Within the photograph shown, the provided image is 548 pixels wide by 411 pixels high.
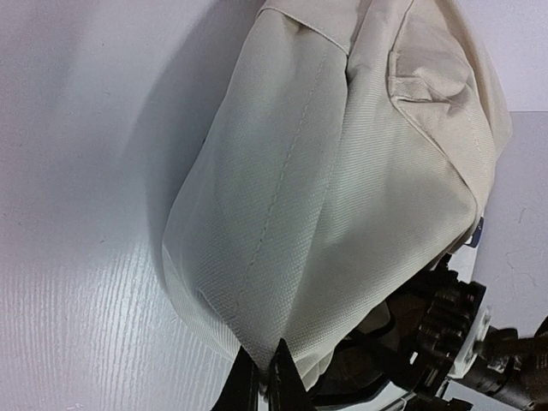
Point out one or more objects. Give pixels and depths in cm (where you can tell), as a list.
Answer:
- table (69,300): 14.1 cm
- bag (343,213)

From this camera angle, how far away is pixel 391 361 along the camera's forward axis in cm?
19.7

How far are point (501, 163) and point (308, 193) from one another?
0.82m

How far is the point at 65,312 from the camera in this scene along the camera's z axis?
0.14 meters

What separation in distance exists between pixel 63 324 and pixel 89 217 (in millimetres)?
71

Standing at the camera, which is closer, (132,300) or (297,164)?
(297,164)

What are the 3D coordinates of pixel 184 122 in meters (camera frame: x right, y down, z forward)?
(-0.052, -0.050, 0.177)

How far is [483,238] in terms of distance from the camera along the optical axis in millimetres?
637

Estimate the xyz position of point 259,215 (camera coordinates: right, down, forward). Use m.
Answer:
(-0.003, 0.006, 0.117)

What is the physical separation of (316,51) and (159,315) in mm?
201

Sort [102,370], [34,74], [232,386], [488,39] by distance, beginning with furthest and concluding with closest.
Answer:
[488,39]
[102,370]
[34,74]
[232,386]

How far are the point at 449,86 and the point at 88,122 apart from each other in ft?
1.02

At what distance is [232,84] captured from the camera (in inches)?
6.24

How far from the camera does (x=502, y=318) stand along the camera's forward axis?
0.54m

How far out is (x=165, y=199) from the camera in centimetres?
17.4

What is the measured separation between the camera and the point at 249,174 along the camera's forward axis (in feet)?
0.42

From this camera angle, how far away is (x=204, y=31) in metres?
0.18

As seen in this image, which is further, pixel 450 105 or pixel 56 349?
pixel 450 105
